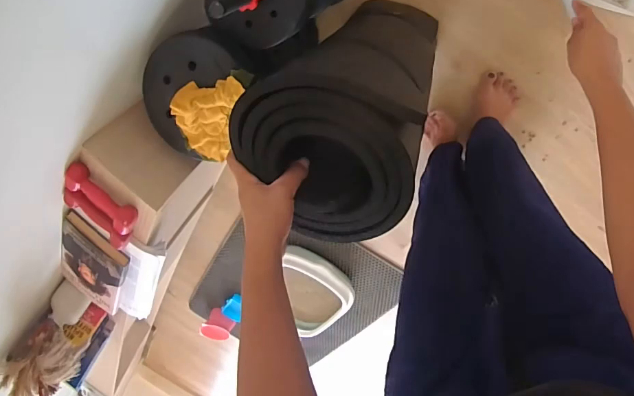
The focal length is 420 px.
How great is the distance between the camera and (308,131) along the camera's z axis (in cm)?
41.8

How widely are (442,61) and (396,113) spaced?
1.955 ft

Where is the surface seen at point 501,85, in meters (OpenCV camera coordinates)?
(0.427, -0.264, 0.896)

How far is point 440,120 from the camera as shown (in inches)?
37.24

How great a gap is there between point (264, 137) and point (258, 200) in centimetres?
6.5

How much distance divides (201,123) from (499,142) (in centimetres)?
60.3

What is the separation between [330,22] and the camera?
0.904 m

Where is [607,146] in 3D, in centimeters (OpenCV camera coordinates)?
(27.7, -4.4, 33.5)

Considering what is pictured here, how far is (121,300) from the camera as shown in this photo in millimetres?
874

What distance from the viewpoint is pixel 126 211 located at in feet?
2.155

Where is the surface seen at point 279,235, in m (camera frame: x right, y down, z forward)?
(-0.040, 0.039, 0.440)

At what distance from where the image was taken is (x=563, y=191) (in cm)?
100.6

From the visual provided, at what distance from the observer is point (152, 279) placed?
2.589 feet

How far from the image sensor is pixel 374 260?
1295 millimetres

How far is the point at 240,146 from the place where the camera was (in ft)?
1.504
